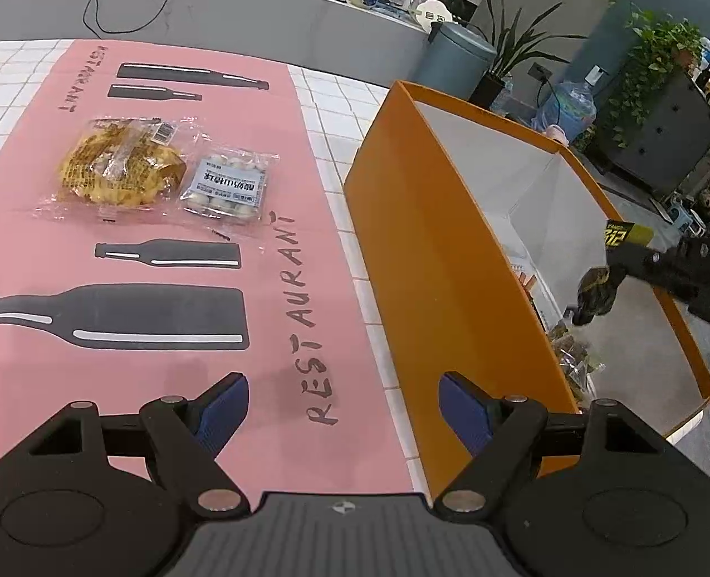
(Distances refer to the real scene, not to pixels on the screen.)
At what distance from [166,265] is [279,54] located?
138.8 cm

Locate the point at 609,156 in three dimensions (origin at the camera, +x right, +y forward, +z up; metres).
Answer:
(1.641, 2.214, 0.834)

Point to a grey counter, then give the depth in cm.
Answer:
(230,15), 115.2 cm

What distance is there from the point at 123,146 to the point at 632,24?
257.7cm

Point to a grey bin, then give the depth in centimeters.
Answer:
[456, 57], 131.1 centimeters

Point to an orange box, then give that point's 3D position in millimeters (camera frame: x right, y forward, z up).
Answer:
[431, 265], at (44, 237, 13)

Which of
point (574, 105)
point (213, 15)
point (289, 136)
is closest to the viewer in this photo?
point (289, 136)

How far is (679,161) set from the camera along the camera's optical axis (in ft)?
7.623

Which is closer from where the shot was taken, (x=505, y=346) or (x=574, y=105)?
(x=505, y=346)

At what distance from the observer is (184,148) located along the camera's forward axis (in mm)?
298

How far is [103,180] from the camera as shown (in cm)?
22.2

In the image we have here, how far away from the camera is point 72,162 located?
22.5 cm

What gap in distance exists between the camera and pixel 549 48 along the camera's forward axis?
69.47 inches

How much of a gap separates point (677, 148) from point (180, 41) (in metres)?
3.114

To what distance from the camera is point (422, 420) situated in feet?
0.775

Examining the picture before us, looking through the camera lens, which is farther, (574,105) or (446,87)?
(574,105)

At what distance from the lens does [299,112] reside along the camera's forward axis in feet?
1.344

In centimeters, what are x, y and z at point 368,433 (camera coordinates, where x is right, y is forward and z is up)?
(0.8, 23.0, -8.3)

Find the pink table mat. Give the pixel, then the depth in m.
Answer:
[130, 265], 0.229 m

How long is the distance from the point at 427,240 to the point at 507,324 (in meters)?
0.078

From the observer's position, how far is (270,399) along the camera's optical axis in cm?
22.0
